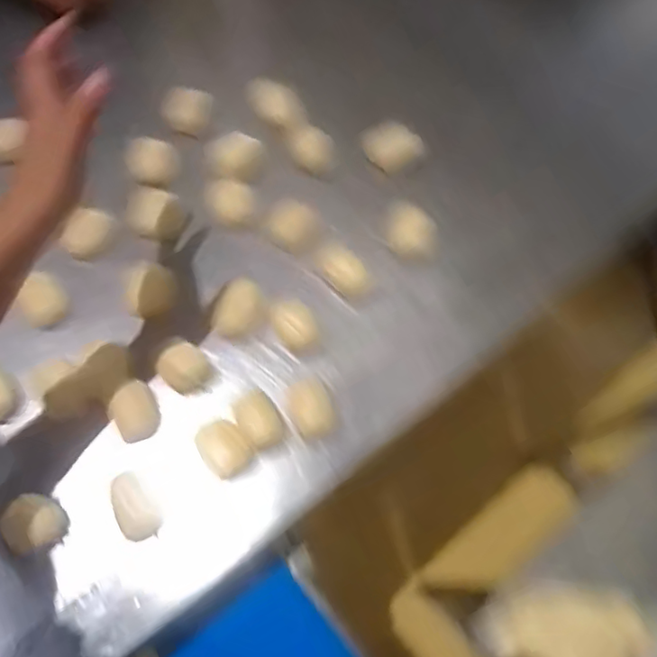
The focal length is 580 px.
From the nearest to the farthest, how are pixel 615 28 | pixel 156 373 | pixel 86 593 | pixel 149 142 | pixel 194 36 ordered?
pixel 86 593, pixel 156 373, pixel 149 142, pixel 194 36, pixel 615 28

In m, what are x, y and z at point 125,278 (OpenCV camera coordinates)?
(-0.229, -0.056, 0.646)

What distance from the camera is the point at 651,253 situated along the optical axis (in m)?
1.464

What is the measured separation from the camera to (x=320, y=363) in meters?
0.616

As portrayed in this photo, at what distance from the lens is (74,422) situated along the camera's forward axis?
57.5 centimetres

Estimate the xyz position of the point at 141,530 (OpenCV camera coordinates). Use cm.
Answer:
(-17.2, 18.5, 53.1)

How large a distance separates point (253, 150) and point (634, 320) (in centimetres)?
113.6

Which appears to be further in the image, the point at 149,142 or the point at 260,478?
the point at 149,142

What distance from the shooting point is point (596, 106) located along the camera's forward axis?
1425 mm

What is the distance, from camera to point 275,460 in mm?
581

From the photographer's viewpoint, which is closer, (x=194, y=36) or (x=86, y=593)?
(x=86, y=593)

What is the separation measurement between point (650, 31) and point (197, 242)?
1.220 meters

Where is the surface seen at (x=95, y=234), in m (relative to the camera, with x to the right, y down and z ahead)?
(-0.267, -0.108, 0.657)

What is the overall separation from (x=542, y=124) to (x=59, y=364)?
3.251 ft

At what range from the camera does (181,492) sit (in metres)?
0.579

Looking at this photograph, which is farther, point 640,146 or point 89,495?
point 640,146

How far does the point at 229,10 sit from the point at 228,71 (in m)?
0.094

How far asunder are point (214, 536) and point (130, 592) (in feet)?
0.289

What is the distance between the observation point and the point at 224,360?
61.1 centimetres

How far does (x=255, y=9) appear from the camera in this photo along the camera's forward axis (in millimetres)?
923

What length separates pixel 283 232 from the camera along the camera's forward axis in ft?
2.127

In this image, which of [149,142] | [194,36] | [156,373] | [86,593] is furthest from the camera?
[194,36]

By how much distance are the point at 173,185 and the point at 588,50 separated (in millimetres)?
1153
